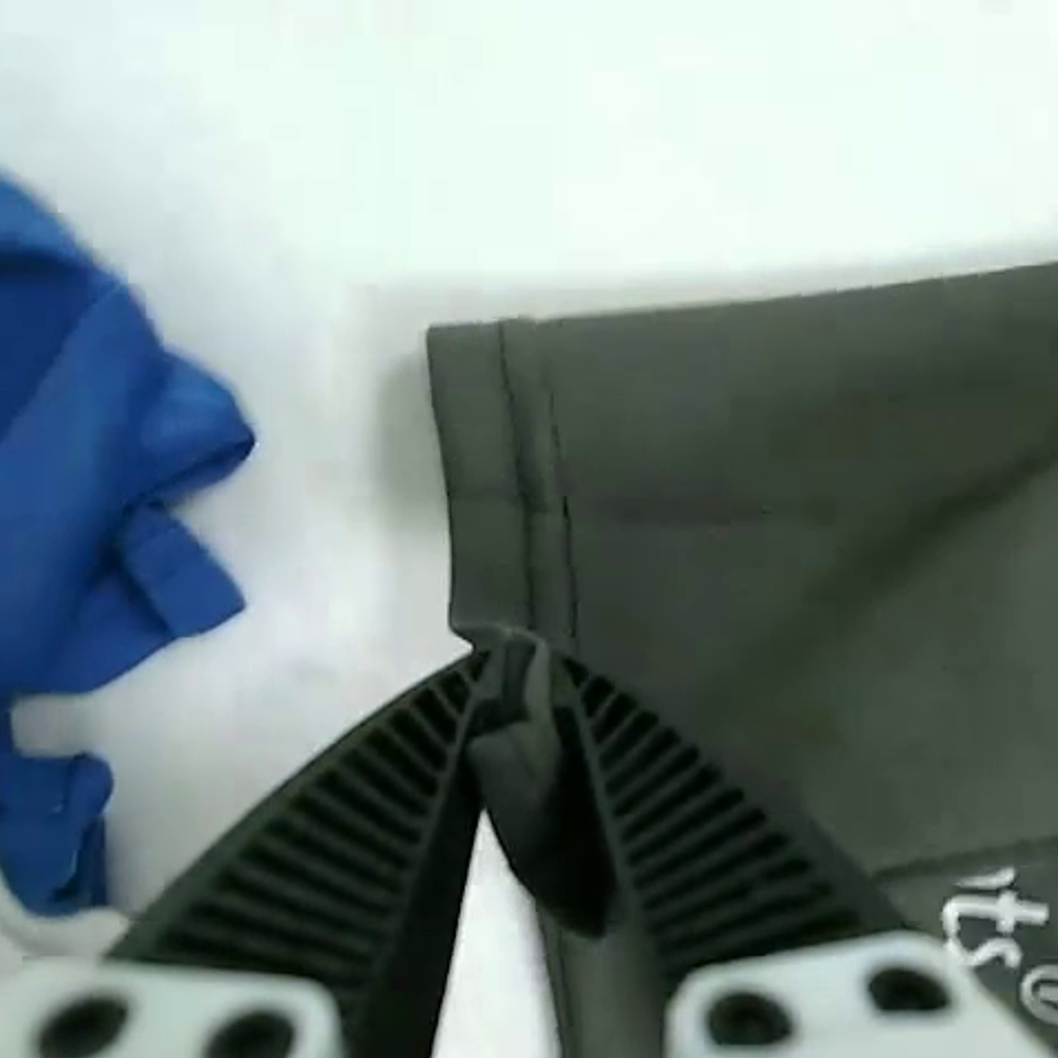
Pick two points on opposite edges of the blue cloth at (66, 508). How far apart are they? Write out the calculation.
Actual size: about 10.9 cm
Opposite edges: (66, 233), (66, 910)
Size in pixels = 910 - 233 = 677 px
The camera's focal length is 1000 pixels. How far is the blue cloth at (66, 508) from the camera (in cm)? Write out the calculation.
Distance = focal length * actual size / size in pixels = 1000 * 10.9 / 677 = 16.1 cm
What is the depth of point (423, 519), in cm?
18.0
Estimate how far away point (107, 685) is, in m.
0.190
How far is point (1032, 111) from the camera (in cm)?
16.2
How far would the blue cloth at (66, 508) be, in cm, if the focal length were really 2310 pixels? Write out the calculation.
Distance = focal length * actual size / size in pixels = 2310 * 10.9 / 677 = 37.2 cm
